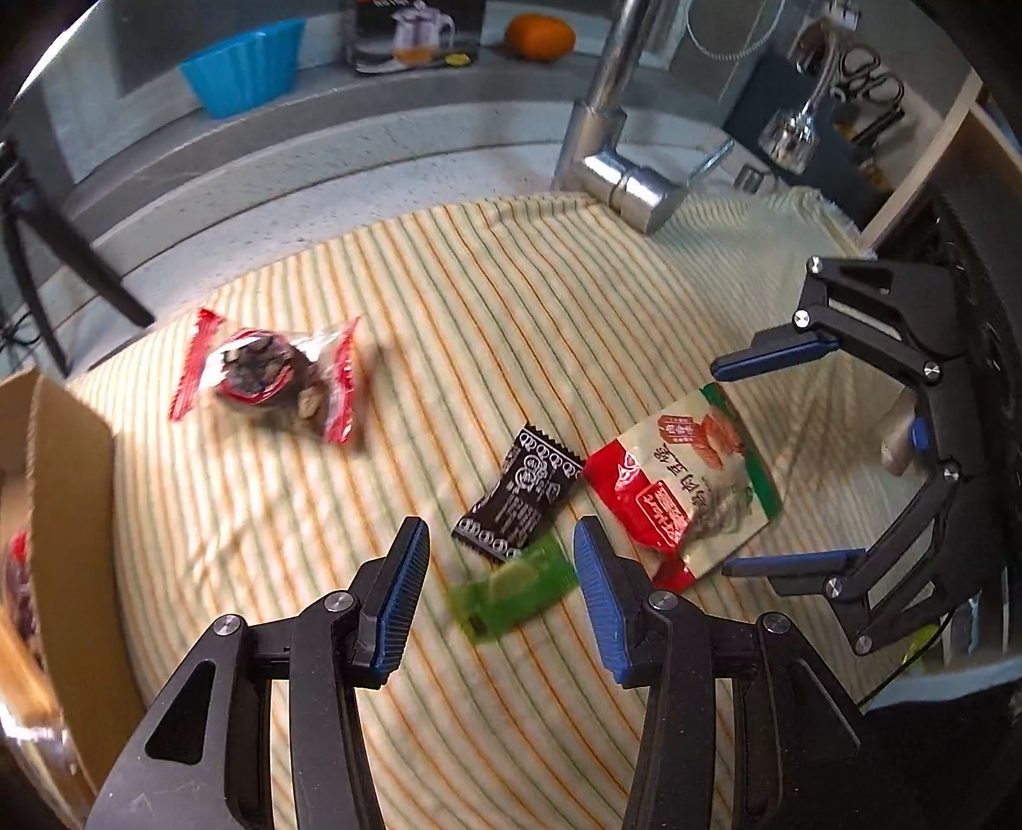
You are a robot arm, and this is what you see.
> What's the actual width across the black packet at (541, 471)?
23mm
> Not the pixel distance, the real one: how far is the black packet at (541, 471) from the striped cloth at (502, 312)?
84mm
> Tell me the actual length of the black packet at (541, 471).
51mm
